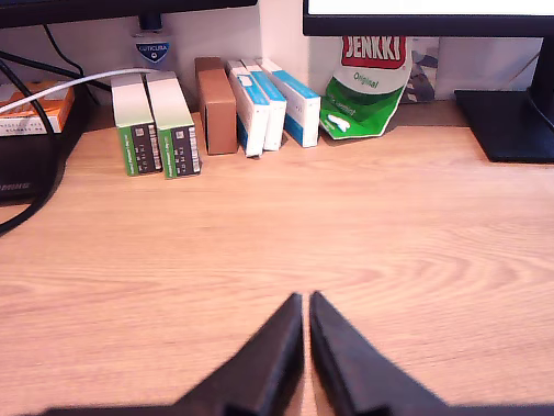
**Question:** How long would a straight line from the green pouch located at <363, 94> to the surface at <313, 274> be in centimetres?
**Answer:** About 29.7 centimetres

**Question:** Looking at this photo, is the green pouch located at <363, 94> or the surface at <494, 375> farther from where the picture was taken?
**Answer:** The green pouch located at <363, 94>

**Question:** Camera distance of the surface at <313, 274> in centimetres?
**Answer:** About 32.2 centimetres

**Question:** does the surface at <549, 283> sit further than 50 centimetres away from the lens
Answer yes or no.
**Answer:** No

**Question:** I want to know how far the surface at <215, 102> is from the camera. I need it in centimetres.
**Answer:** About 45.7 centimetres

